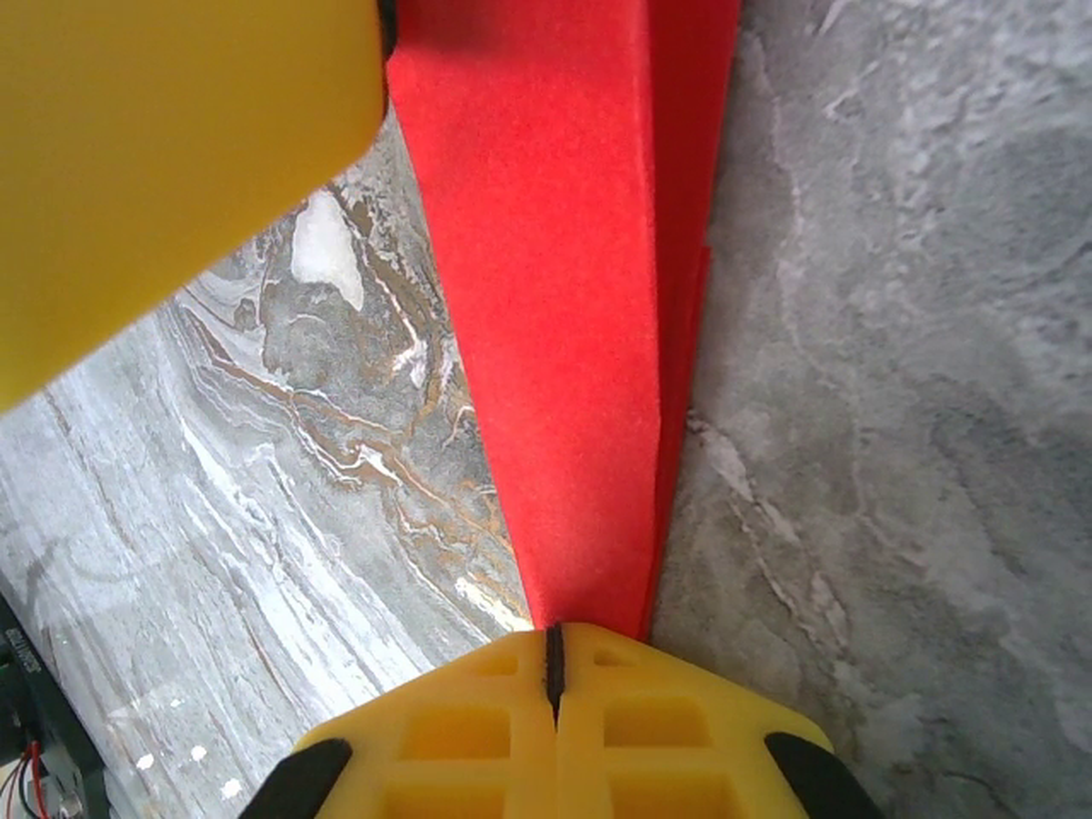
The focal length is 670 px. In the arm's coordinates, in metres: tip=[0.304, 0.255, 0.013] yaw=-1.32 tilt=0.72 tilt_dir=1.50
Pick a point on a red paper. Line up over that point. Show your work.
Red paper: at (558, 118)
Where the gripper would land: (571, 650)
Offset right in the image ≈ 0.007 m
Offset up in the image ≈ 0.069 m
Image right, in the arm's axes = (cos(yaw), sin(yaw)) = (cos(-1.32), sin(-1.32)) = (0.248, -0.969)
Image up, in the arm's axes = (-sin(yaw), cos(yaw)) = (0.969, 0.248)
Move = offset right × image right + offset up × image up = 0.007 × (0.248, -0.969) + 0.069 × (0.969, 0.248) = (0.069, 0.010) m
Goal = tip + move = (0.304, 0.255) + (0.069, 0.010) = (0.373, 0.265) m
Length of the move = √(0.069² + 0.010²) = 0.070 m
Already lined up (within 0.02 m)? 0.070 ≥ 0.02, so no
